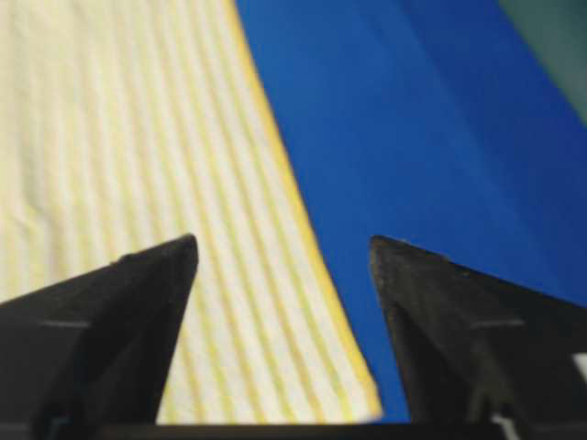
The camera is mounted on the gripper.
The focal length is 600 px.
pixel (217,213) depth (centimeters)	35.2
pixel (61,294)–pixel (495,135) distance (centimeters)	34.9
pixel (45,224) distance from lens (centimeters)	34.1
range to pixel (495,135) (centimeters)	39.2
